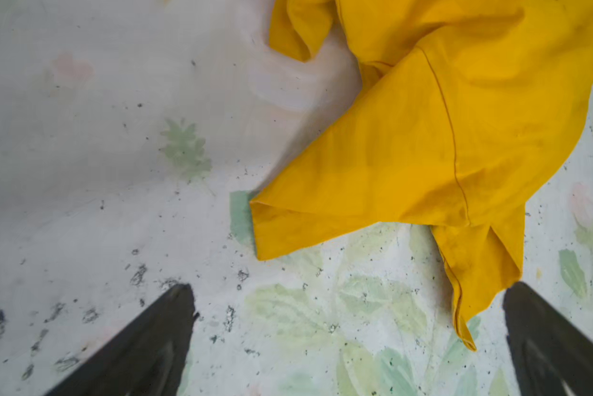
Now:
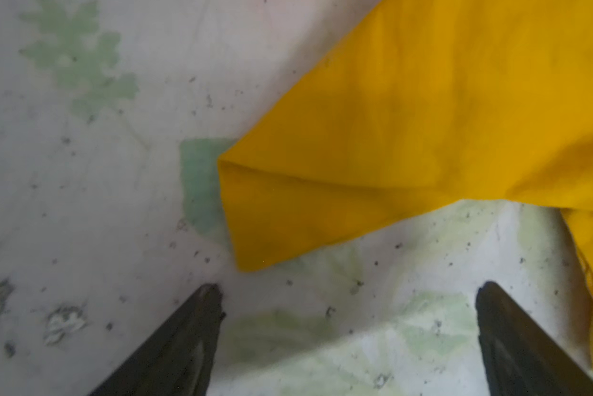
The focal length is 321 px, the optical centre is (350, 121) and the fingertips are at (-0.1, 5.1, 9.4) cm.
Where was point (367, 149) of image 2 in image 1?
[325, 195]
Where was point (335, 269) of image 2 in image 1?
[308, 261]
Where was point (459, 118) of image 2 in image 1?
[371, 179]
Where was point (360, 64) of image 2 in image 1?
[322, 153]
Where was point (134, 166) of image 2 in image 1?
[208, 205]
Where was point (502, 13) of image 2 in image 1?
[386, 130]
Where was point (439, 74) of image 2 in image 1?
[359, 157]
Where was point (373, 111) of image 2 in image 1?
[328, 176]
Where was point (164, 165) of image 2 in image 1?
[222, 205]
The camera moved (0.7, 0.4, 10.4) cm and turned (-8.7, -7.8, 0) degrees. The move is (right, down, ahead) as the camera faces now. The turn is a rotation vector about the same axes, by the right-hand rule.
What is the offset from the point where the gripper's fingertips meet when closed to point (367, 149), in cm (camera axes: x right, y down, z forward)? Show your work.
In image 1: (325, 195)
Lens distortion: small
With the camera's turn undone = (325, 195) rotated by (8.7, 7.8, 0) degrees = (369, 145)
Shift in y = 145 - 149 = -4 px, too small to triangulate
Estimated depth ~ 9.9 cm
Right of the camera = (x - centre x) * depth / focal length = (367 - 350) * 9.9 / 321 = 0.5 cm
Down from the camera = (y - centre y) * depth / focal length = (149 - 121) * 9.9 / 321 = 0.9 cm
Offset = (right, down, depth) - fingertips = (0.5, 0.9, 9.9) - (-0.1, 5.1, 9.4) = (0.6, -4.2, 0.5) cm
Between the fingers? no
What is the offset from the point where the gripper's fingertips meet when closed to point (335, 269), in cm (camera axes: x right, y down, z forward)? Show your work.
In image 1: (308, 261)
Lens distortion: small, but non-square pixels can throw off triangulation
Estimated depth ~ 10.8 cm
Right of the camera ~ -0.5 cm
Down from the camera ~ 4.6 cm
Offset = (right, down, depth) - fingertips = (-0.5, 4.6, 10.8) - (-0.1, 5.1, 9.4) = (-0.4, -0.5, 1.4) cm
Between the fingers? maybe
